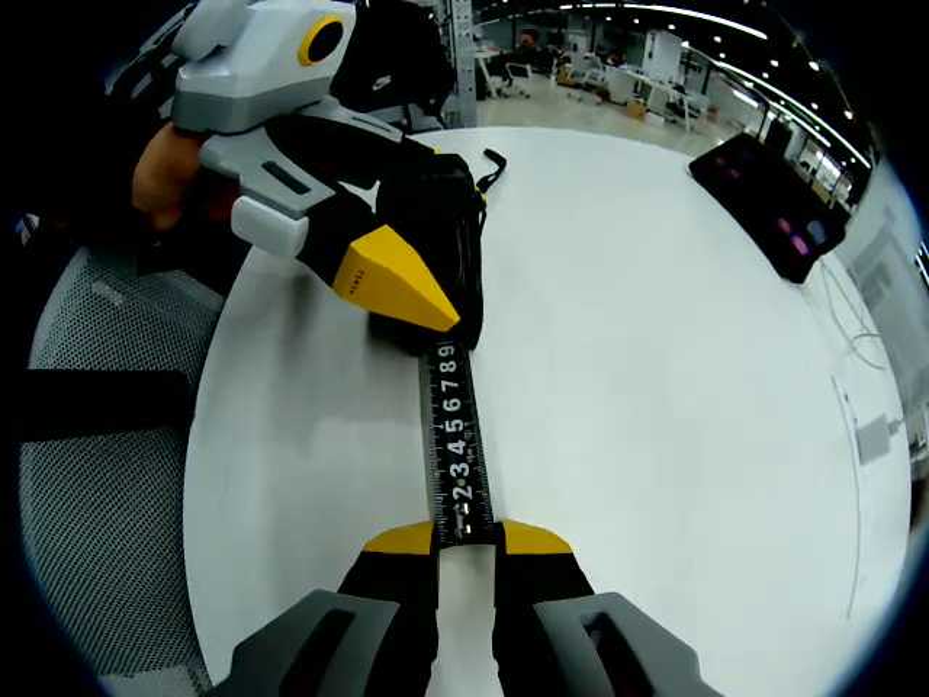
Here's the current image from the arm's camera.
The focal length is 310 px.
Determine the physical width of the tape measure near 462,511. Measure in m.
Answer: approximately 0.022 m
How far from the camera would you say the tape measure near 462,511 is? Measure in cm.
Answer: approximately 10.8 cm
